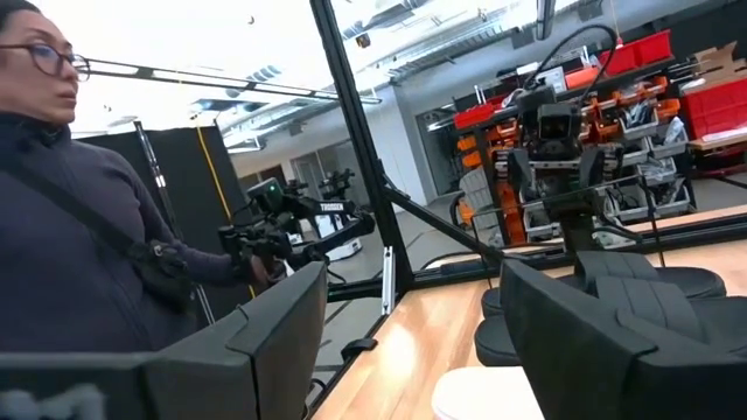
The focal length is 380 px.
1. How far sideways must you move the gripper to be aligned with the strap near (x=655, y=299)?
232 mm to the right
2. How should I move — left/right, up/down — so the gripper aims at the black slide near (x=698, y=281)?
312 mm to the right; 139 mm down
3. How far is the black slide near (x=698, y=281) in front of your fingers, counting only the gripper's forward direction?
228 mm
4. What is the depth value of the strap near (x=655, y=299)?
322 mm
